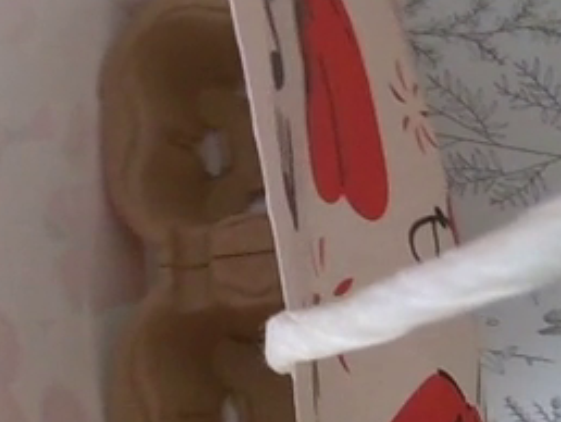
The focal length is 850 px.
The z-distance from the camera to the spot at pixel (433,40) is 36 centimeters.
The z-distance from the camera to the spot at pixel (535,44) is 35 centimeters.
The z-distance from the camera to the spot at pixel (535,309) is 32 centimeters.
